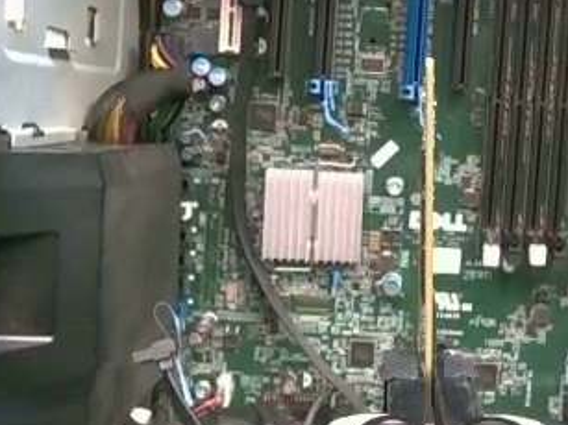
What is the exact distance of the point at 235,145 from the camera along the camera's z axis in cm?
33.1

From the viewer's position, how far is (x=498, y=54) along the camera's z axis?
316 millimetres

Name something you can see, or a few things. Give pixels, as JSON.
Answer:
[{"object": "ram", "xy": [428, 196]}]

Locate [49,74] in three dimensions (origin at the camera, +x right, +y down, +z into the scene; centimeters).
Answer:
(-7.5, -4.5, 24.3)

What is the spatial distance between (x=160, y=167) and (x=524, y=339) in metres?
0.183

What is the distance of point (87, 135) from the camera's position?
0.892 ft

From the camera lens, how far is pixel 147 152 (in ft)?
0.883

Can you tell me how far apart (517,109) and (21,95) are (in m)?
0.205

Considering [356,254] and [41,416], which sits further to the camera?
[356,254]

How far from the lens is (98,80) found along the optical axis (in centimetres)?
28.5

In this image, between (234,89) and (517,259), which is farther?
(234,89)

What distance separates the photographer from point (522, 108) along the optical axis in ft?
1.039

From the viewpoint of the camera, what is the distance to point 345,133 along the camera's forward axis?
0.329 m

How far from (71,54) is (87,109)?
0.024 meters

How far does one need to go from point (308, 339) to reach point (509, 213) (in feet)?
0.358

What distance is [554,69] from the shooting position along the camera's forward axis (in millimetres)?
314

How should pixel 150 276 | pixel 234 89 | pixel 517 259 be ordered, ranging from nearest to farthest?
1. pixel 150 276
2. pixel 517 259
3. pixel 234 89

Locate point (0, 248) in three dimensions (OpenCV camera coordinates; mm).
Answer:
(-75, 9, 209)
